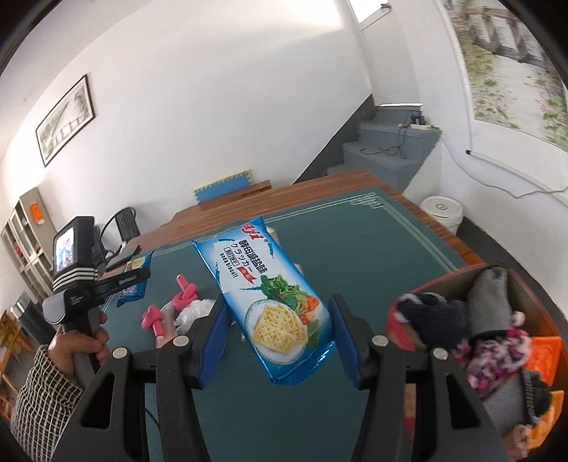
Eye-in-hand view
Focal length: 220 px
### What depth does the camera see the point at (131, 215) at? (in cm) Answer in JSON.
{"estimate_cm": 181}

### For this image, determine the depth of the point at (384, 308). (in cm) Answer in JSON.
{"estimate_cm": 24}

### The point at (436, 251) and the point at (259, 109): which one is nearer to the camera? Answer in JSON.
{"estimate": "point at (436, 251)"}

### When you look at this photo, can you tell me which of the two, the point at (272, 109) or the point at (320, 181), is positioned farther away from the camera that took it? Answer in JSON.
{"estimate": "point at (272, 109)"}

### What's the range from the camera to the point at (176, 168)? (in cm) Answer in JSON.
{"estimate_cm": 183}

### Could you tell me how far apart the point at (436, 251) and the point at (131, 215) really are? (in cm) Answer in JSON.
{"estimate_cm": 232}

### what's the real distance the point at (320, 181) to the point at (176, 168)
(in cm) Answer in JSON.
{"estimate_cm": 168}

### How far is the point at (272, 109) from the point at (259, 109)? (in cm) Answer in JSON.
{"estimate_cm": 11}

